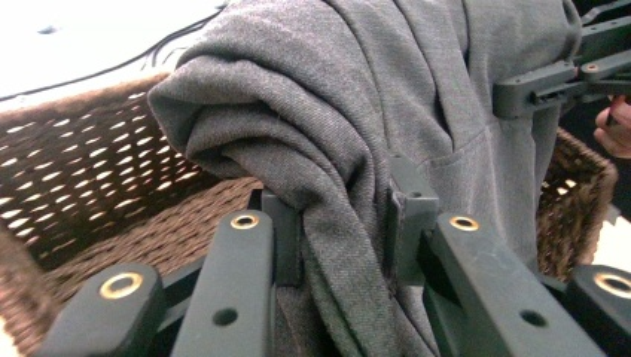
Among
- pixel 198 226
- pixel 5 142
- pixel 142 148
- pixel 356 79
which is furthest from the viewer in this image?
pixel 198 226

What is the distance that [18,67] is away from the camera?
104.5 cm

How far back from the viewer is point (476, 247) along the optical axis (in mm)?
69

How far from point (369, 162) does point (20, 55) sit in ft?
4.81

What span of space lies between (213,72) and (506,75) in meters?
0.19

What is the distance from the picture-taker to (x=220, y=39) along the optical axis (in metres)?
0.09

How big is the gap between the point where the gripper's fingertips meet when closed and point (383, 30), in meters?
0.06

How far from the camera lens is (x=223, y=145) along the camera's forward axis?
0.10m

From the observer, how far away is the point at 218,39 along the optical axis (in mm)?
85

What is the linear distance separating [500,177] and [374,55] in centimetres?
13.2

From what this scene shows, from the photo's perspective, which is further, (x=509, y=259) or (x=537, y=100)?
(x=537, y=100)

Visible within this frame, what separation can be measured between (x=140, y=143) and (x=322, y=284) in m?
0.18

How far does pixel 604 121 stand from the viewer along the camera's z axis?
0.777 ft

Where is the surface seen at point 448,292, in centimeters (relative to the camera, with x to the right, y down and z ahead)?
(3.1, 2.6, 7.4)

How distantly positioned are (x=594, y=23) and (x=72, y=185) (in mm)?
362

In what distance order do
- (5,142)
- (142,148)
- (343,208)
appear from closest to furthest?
(343,208) < (5,142) < (142,148)

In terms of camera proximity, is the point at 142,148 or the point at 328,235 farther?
the point at 142,148

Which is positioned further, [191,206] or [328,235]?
[191,206]

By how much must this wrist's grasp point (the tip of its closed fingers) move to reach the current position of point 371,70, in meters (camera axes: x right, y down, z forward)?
(0.011, -0.043, 0.011)

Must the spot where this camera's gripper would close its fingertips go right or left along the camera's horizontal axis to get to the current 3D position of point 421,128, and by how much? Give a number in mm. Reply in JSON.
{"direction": "right", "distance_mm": 41}

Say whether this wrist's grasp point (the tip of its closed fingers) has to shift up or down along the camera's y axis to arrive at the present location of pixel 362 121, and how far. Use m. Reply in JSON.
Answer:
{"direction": "up", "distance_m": 0.018}

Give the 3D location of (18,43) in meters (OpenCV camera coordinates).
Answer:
(-1.018, -0.463, 1.102)

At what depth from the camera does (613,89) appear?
189mm

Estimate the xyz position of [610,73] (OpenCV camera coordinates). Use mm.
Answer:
(173, -62, 188)

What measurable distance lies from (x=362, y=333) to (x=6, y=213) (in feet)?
0.69

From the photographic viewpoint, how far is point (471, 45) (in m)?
0.18

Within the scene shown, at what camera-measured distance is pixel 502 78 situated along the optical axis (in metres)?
0.20
